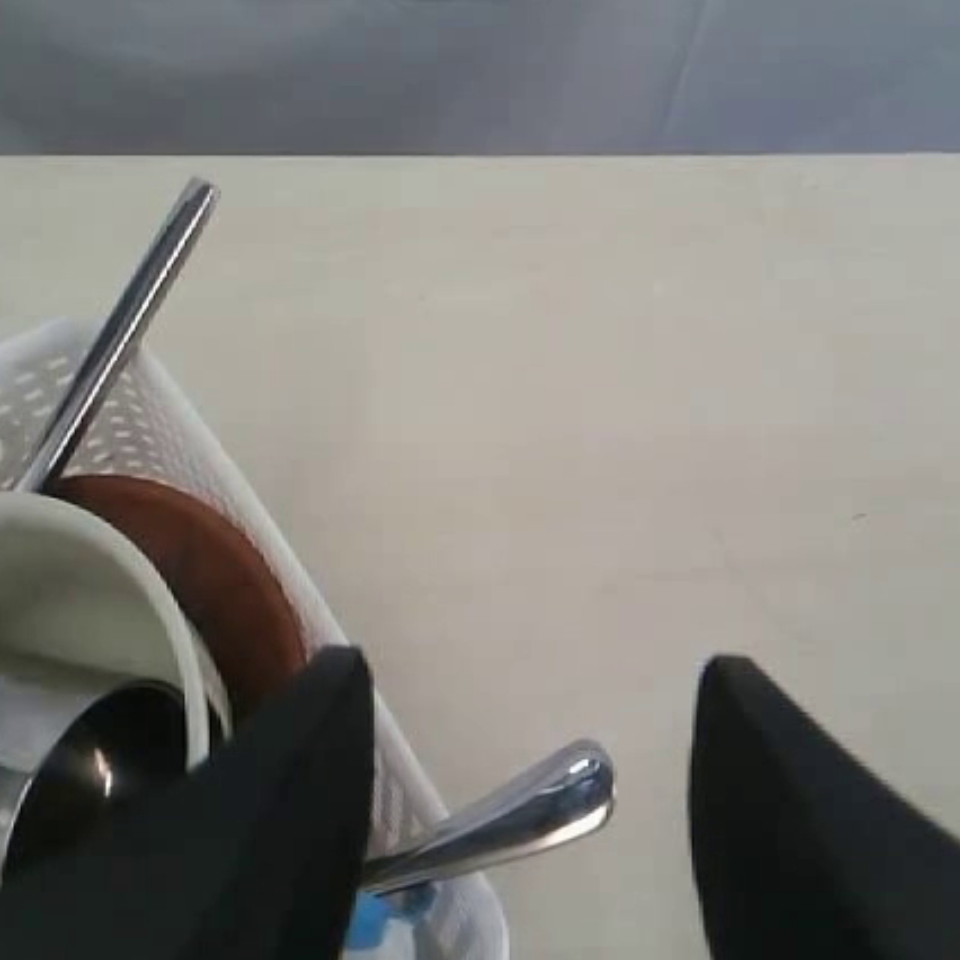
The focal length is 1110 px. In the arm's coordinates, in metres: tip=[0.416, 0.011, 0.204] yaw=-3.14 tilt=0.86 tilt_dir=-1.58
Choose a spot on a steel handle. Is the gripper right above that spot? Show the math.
Steel handle: at (510, 816)
Going straight down, the gripper lands at: (492, 906)
Offset right in the picture ≈ 0.003 m
Offset up in the picture ≈ 0.013 m
Picture right, in the arm's axes = (cos(yaw), sin(yaw)) = (cos(-3.14), sin(-3.14)) = (-1.000, -0.002)
Picture up, in the arm's axes = (-sin(yaw), cos(yaw)) = (0.002, -1.000)
Move = offset right × picture right + offset up × picture up = 0.003 × (-1.000, -0.002) + 0.013 × (0.002, -1.000) = (-0.003, -0.013) m
New position = tip + move = (0.416, 0.011) + (-0.003, -0.013) = (0.413, -0.002) m
Distance to move = √((-0.003)² + (-0.013)²) = 0.013 m
Lined up (within 0.02 m)? 0.013 < 0.02, so yes
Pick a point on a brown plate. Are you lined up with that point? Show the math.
Brown plate: at (206, 589)
Going straight down, the gripper lands at: (492, 906)
Offset right in the picture ≈ -0.076 m
Offset up in the picture ≈ 0.079 m
Picture right, in the arm's axes = (cos(yaw), sin(yaw)) = (cos(-3.14), sin(-3.14)) = (-1.000, -0.002)
Picture up, in the arm's axes = (-sin(yaw), cos(yaw)) = (0.002, -1.000)
Move = offset right × picture right + offset up × picture up = -0.076 × (-1.000, -0.002) + 0.079 × (0.002, -1.000) = (0.076, -0.079) m
New position = tip + move = (0.416, 0.011) + (0.076, -0.079) = (0.492, -0.068) m
Distance to move = √(0.076² + (-0.079)²) = 0.110 m
Lined up (within 0.02 m)? 0.110 ≥ 0.02, so no
